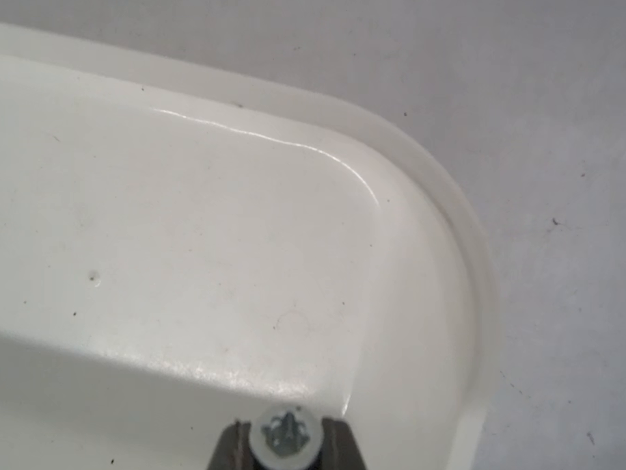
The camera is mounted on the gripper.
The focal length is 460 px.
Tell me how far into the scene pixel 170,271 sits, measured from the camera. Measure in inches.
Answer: 7 in
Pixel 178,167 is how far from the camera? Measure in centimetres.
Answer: 16 cm
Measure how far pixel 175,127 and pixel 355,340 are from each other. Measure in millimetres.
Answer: 96 mm
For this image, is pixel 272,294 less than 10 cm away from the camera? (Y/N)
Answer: N
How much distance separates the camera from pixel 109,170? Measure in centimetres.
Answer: 16 cm
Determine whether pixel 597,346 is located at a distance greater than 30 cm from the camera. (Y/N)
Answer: N
